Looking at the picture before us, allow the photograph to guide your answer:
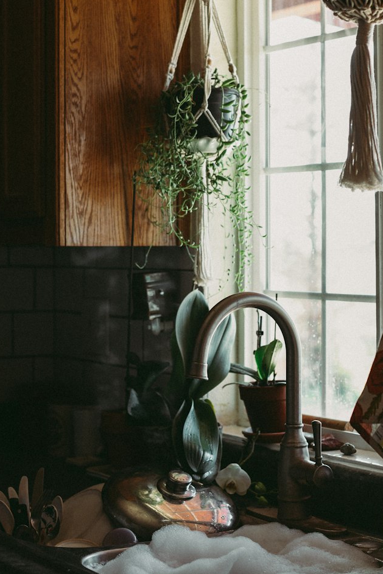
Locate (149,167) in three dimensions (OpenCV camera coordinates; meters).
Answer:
(-0.10, -0.28, 2.46)

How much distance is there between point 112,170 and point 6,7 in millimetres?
543

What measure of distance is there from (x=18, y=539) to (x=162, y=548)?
27cm

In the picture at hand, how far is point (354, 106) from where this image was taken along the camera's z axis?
1693 mm

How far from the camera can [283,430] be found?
90.1 inches

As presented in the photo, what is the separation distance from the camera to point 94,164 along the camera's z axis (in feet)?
7.90

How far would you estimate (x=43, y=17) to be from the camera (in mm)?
2425

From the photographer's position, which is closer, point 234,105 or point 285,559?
point 285,559

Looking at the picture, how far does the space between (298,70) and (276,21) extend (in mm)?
160

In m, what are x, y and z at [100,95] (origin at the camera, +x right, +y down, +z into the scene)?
(-0.21, -0.45, 2.41)

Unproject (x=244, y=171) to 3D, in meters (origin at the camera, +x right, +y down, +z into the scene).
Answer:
(0.13, -0.28, 2.48)

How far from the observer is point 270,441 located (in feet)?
7.44

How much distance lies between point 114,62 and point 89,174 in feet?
0.89

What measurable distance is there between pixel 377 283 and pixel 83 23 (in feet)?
2.99

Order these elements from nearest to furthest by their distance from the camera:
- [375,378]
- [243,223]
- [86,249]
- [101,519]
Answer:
[375,378] < [101,519] < [243,223] < [86,249]

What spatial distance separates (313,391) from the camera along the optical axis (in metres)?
2.36

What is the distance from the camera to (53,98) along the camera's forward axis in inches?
93.6

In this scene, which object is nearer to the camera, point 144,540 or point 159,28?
point 144,540

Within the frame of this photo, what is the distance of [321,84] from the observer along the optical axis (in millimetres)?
2320

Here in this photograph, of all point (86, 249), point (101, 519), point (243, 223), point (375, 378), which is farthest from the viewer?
point (86, 249)

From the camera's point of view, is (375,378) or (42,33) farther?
(42,33)

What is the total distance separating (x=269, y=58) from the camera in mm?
2490

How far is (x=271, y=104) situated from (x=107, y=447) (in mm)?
917
